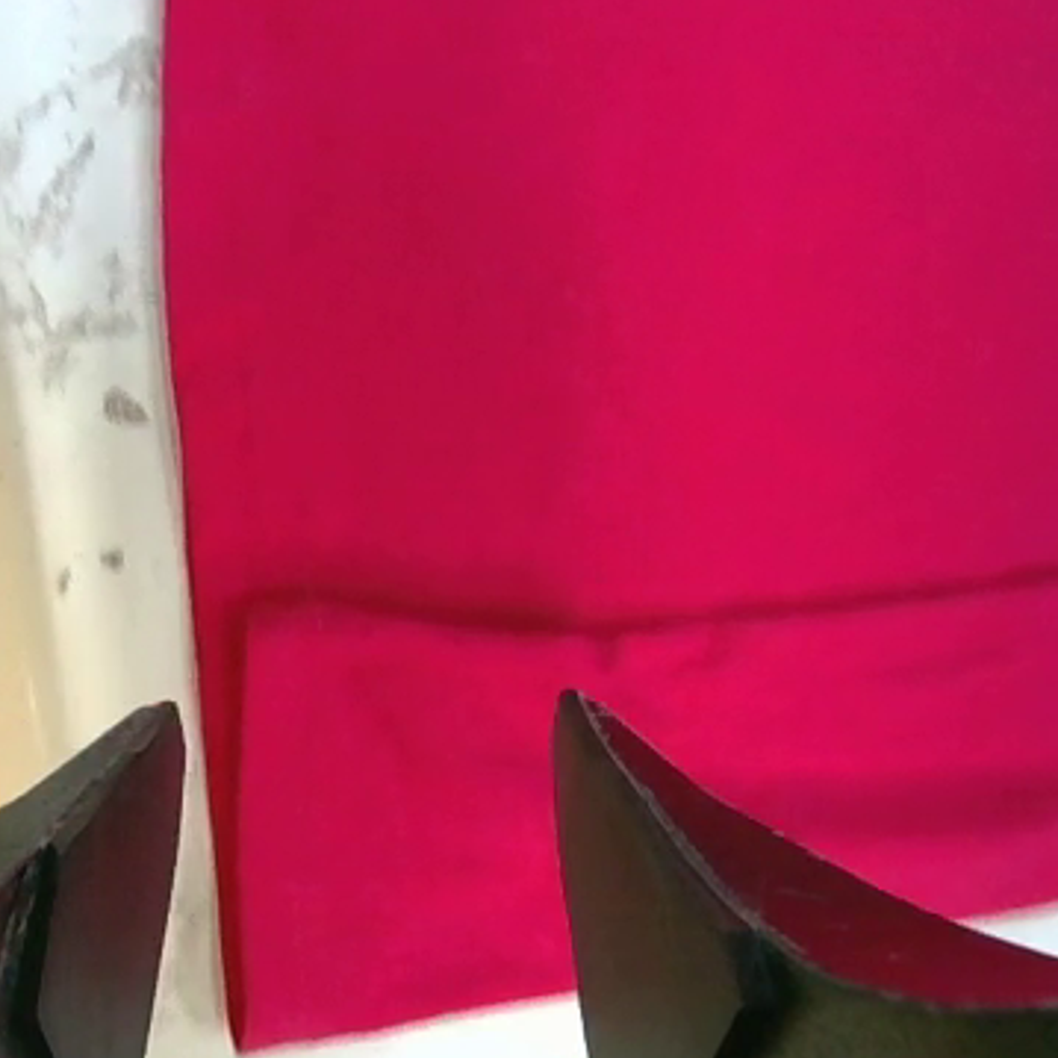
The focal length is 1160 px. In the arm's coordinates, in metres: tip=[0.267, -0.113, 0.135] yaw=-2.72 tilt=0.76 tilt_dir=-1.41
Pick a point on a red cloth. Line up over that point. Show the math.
Red cloth: pixel (788, 257)
Spot straight below the gripper: (245, 593)
Gap right in the image ≈ 0.135 m
Gap up in the image ≈ 0.079 m
Image right, in the arm's axes = (cos(yaw), sin(yaw)) = (cos(-2.72), sin(-2.72)) = (-0.912, -0.409)
Image up, in the arm's axes = (-sin(yaw), cos(yaw)) = (0.409, -0.912)
Move = gap right × image right + gap up × image up = 0.135 × (-0.912, -0.409) + 0.079 × (0.409, -0.912) = (-0.091, -0.127) m
New position = tip + move = (0.267, -0.113) + (-0.091, -0.127) = (0.176, -0.240) m
Length of the move = √((-0.091)² + (-0.127)²) = 0.156 m
Lined up already (within 0.02 m)? 0.156 ≥ 0.02, so no
